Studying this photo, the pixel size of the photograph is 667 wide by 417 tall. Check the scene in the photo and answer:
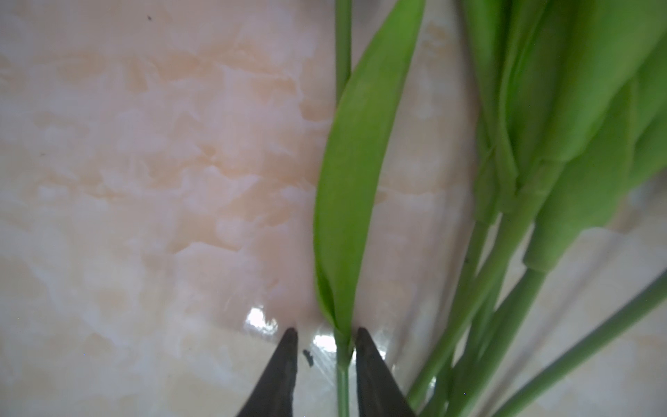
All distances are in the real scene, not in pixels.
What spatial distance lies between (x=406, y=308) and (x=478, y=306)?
0.027 metres

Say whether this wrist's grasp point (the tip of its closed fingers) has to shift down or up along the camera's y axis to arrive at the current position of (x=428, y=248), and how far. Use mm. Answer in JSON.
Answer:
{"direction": "up", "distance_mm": 36}

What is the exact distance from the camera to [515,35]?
61mm

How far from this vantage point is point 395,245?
90 millimetres

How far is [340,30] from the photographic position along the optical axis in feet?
0.249

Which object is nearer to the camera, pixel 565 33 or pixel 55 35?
pixel 565 33

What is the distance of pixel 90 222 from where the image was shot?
9.0cm

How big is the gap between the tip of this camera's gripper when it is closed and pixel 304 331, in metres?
0.009

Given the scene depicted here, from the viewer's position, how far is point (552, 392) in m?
0.101

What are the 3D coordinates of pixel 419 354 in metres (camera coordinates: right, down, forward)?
(0.040, 0.057, 0.098)

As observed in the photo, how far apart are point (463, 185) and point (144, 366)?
14.9 centimetres

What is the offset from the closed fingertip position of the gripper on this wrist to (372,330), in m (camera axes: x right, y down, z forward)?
(0.020, -0.004, 0.002)

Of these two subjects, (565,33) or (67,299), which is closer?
(565,33)

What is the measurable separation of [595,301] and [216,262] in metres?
0.151

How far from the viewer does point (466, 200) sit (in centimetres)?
8.6

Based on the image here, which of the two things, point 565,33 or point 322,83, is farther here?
point 322,83

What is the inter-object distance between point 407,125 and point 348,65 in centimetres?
2.8

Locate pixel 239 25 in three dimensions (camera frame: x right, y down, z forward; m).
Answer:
(-0.028, -0.057, 0.077)

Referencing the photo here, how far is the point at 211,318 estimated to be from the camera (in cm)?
9.6

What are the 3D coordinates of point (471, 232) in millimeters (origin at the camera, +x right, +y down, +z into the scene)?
(56, 9, 88)

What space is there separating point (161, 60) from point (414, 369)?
0.482ft

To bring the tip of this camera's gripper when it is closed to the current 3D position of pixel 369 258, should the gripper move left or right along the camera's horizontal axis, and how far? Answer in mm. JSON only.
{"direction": "right", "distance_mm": 18}

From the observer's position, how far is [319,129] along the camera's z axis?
0.082 meters

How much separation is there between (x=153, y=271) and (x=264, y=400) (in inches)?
2.61

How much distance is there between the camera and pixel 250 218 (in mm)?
89
